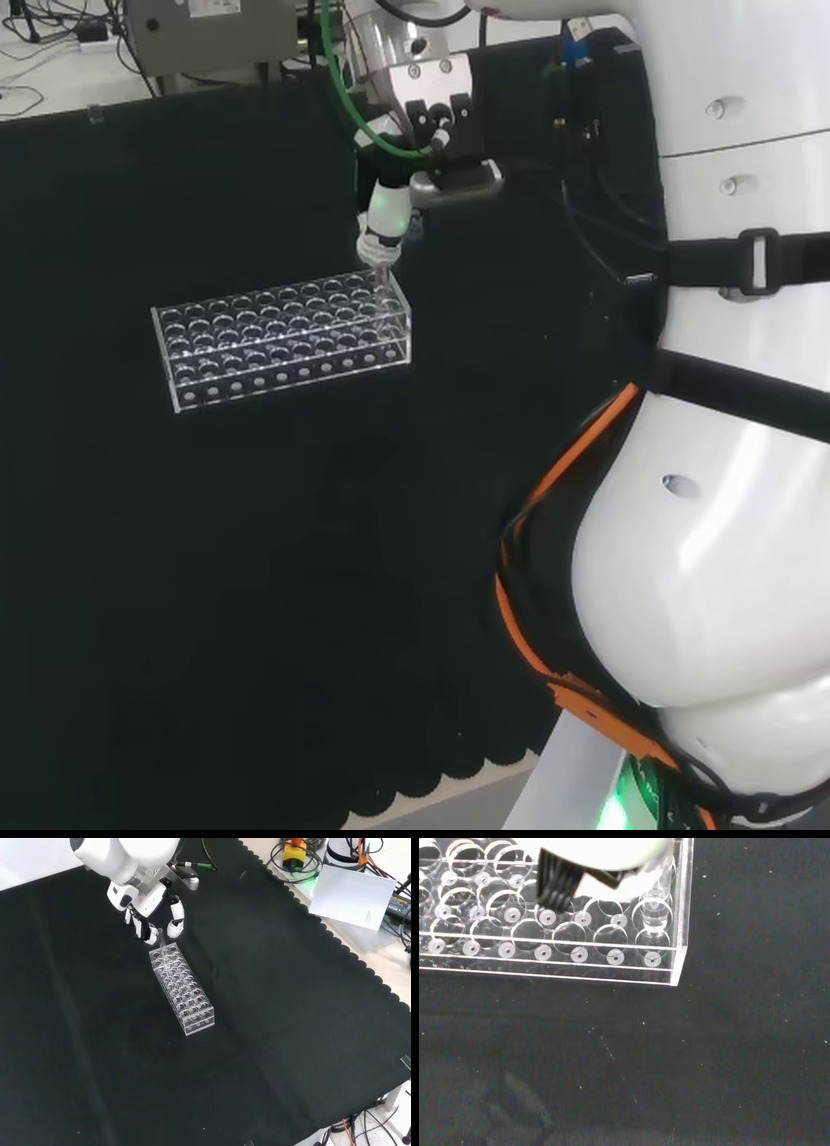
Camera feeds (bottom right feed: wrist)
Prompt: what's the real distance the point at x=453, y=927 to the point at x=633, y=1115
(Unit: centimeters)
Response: Taking depth into account, the point at x=453, y=927 and the point at x=633, y=1115 are 17.0cm apart.

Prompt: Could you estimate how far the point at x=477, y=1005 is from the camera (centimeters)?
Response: The point at x=477, y=1005 appears at a camera distance of 25.6cm.

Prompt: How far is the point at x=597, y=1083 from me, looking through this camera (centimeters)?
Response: The z-distance from the camera to the point at x=597, y=1083 is 24.1cm.

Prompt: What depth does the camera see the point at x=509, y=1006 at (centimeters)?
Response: The point at x=509, y=1006 appears at a camera distance of 25.5cm.

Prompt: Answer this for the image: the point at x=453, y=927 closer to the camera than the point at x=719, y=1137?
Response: No.

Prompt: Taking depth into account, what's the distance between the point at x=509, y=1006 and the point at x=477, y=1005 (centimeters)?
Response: The segment joining the point at x=509, y=1006 and the point at x=477, y=1005 has a length of 2.1cm.

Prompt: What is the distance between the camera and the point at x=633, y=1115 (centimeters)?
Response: The picture puts the point at x=633, y=1115 at a depth of 23.5cm.

